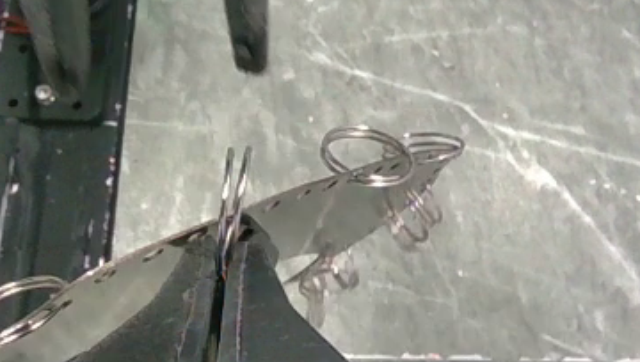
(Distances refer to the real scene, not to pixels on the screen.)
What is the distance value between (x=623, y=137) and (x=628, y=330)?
12.6 centimetres

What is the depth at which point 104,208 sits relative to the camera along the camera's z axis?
17.91 inches

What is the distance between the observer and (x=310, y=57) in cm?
51.1

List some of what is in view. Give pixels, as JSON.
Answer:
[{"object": "small split ring", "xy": [232, 188]}]

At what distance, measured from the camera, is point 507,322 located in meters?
0.453

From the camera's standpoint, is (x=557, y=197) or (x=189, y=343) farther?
(x=557, y=197)

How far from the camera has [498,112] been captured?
1.666ft

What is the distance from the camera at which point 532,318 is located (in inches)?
17.94

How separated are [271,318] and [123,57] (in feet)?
1.389

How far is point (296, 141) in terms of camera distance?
48.6cm

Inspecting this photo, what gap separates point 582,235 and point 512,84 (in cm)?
10.9

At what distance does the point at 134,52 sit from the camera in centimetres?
50.1

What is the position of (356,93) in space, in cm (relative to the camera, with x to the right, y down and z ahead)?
(2.2, -5.7, 50.4)

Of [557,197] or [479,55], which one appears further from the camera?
[479,55]

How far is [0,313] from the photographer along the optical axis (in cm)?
42.0

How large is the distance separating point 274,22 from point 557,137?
0.199 metres

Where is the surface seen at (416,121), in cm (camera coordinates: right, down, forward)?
(6.1, -3.8, 50.0)
